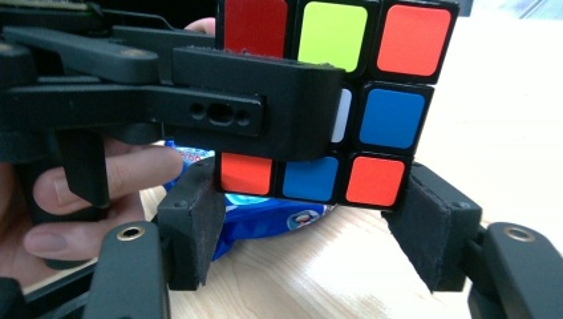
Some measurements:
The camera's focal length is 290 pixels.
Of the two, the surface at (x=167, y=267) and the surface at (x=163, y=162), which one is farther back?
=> surface at (x=163, y=162)
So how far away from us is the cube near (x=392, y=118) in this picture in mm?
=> 80
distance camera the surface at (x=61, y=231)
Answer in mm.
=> 105
